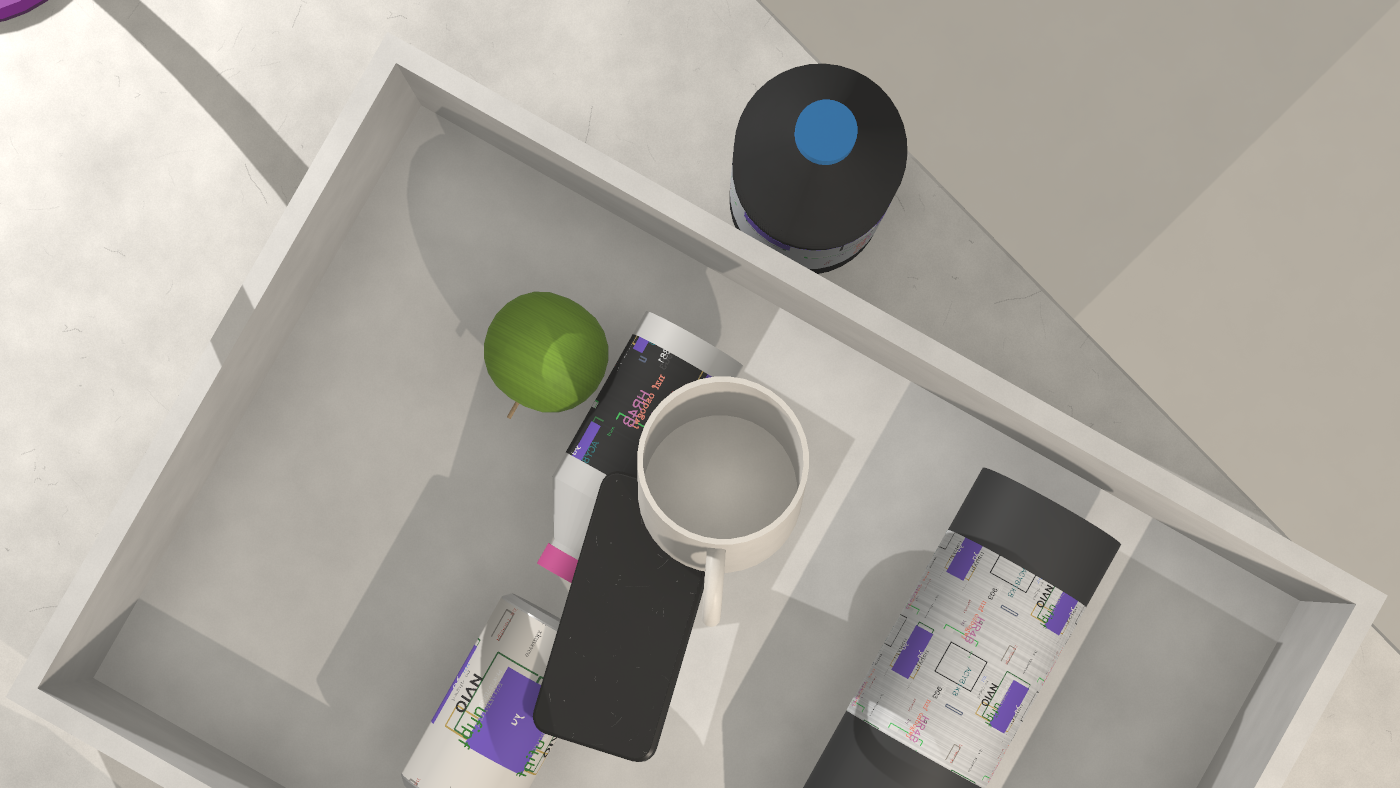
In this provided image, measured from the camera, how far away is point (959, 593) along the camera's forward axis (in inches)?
74.15

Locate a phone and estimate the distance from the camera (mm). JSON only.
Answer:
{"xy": [619, 633], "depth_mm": 1881}

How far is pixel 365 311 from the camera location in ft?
6.470

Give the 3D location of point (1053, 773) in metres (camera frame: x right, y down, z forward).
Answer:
(0.201, 0.215, 1.959)

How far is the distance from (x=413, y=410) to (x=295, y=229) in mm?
195

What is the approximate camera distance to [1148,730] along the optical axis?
6.433 ft

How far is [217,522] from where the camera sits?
196.6cm

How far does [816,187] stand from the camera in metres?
1.707

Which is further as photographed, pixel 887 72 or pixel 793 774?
pixel 887 72

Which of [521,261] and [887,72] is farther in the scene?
[887,72]

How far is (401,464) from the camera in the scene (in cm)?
196.8

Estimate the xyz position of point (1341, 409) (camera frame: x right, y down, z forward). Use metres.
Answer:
(0.542, 0.013, 2.916)

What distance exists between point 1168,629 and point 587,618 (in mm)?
337

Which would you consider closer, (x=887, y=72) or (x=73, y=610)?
(x=73, y=610)

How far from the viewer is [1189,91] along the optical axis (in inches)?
115.34

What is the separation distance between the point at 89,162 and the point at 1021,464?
1.839 ft

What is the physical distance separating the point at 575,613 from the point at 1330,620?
0.407 m

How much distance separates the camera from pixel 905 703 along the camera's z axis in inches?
73.95
